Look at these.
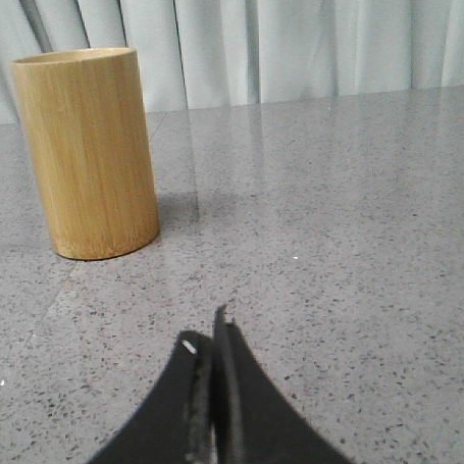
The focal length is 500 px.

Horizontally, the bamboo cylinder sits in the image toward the left.
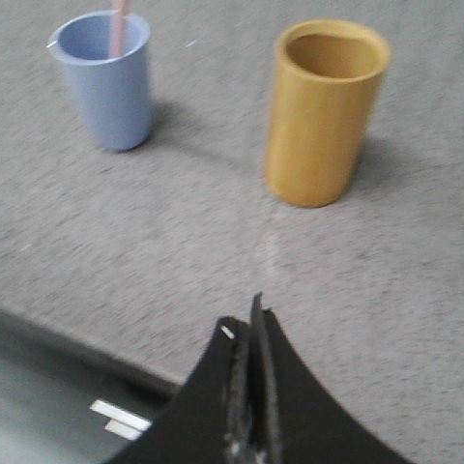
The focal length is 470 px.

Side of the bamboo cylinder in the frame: right.
